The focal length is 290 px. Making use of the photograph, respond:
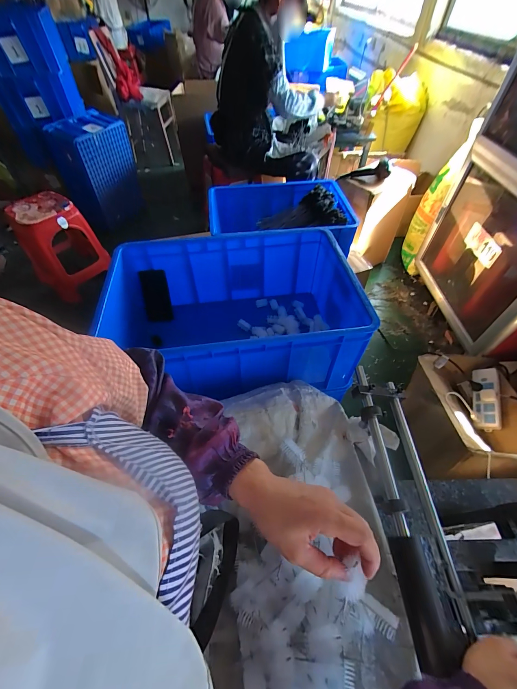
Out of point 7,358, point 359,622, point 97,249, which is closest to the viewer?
point 7,358

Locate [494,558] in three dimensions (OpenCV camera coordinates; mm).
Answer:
(353, 321, 433)

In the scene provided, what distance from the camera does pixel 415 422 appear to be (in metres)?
1.082

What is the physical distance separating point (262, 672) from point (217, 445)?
0.284 metres

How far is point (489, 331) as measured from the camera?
1.145m

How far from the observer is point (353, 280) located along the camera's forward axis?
714 millimetres

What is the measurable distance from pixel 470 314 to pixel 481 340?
155 mm

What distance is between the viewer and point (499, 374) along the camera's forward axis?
42.54 inches

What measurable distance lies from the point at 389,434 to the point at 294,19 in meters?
2.235

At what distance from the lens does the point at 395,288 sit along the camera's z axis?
1853mm

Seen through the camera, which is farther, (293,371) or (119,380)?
(293,371)

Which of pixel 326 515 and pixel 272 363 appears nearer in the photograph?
pixel 326 515

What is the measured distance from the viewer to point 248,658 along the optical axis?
1.172 feet

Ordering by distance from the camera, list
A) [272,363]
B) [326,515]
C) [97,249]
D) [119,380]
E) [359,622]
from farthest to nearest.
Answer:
[97,249], [272,363], [359,622], [119,380], [326,515]

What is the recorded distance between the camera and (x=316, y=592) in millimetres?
355

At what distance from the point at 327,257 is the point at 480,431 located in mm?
853

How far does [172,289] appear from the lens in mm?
960

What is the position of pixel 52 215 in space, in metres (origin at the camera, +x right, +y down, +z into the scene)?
(-1.104, -0.691, 1.545)

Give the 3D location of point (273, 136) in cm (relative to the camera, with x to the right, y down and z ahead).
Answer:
(8.3, -116.7, 161.7)

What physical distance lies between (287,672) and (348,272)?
0.704m

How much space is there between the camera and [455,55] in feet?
6.018

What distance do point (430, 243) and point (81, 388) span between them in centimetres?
177.8

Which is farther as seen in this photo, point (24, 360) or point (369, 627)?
point (369, 627)
